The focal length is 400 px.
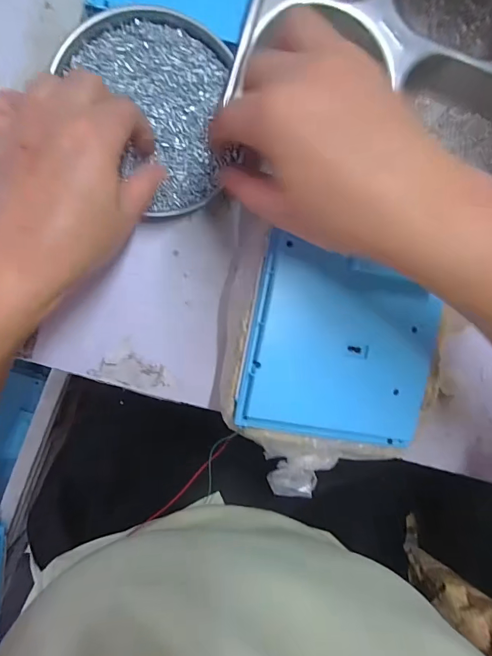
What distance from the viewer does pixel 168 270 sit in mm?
307

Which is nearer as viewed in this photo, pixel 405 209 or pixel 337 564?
pixel 405 209

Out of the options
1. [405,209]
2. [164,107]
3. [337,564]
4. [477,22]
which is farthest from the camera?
[477,22]

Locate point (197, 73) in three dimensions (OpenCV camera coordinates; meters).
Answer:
(-0.034, -0.181, 0.286)

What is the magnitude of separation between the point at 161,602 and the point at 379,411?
17.3 centimetres

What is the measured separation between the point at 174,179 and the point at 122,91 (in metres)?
0.071

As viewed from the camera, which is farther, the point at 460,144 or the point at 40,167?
the point at 460,144

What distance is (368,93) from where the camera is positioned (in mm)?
179

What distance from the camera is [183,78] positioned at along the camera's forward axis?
0.287 m

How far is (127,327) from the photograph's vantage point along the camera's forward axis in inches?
12.06

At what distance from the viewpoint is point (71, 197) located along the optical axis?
0.209m

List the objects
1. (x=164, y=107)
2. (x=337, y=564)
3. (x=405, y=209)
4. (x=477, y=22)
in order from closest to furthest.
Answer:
(x=405, y=209) → (x=337, y=564) → (x=164, y=107) → (x=477, y=22)

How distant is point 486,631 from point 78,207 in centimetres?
66.0

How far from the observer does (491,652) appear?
47.4 cm

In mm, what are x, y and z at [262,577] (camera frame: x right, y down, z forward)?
(10, 141, 227)

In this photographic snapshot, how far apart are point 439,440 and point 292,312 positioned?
0.188 metres

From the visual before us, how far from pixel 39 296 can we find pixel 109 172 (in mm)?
77

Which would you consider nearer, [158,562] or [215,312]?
[158,562]

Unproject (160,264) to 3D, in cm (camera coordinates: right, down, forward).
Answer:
(-6.5, -4.8, 30.6)

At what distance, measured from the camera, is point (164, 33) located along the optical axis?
28.0 centimetres

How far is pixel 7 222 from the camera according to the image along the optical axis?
0.673ft

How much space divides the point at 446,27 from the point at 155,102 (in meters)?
0.237

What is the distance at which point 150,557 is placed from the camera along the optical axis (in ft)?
0.728
